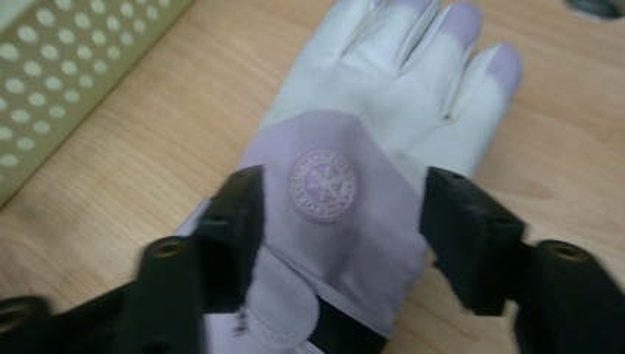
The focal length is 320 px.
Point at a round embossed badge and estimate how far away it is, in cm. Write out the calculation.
Pixel: (322, 180)
Edges: (322, 151), (322, 221)
Size in pixels = 221 - 151 = 70 px
Actual size: about 2.5 cm
Depth = focal length * actual size / size in pixels = 320 * 2.5 / 70 = 11.4 cm
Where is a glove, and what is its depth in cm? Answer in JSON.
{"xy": [389, 106], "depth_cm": 13.0}
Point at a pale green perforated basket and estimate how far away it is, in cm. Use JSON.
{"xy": [74, 42], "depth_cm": 21.8}
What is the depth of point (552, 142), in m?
0.201
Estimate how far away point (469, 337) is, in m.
0.169
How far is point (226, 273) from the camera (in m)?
0.070
